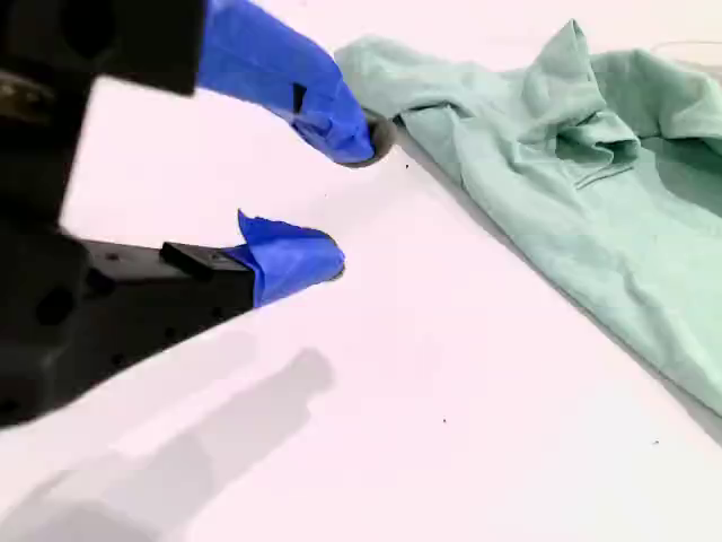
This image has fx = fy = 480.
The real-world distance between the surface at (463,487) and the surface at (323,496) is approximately 3.2 cm.
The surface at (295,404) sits 13.3 cm from the camera.
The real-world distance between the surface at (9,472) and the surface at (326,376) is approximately 8.1 cm.
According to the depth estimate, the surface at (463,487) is 11.3 cm from the camera.
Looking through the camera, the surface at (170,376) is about 14.3 cm away.
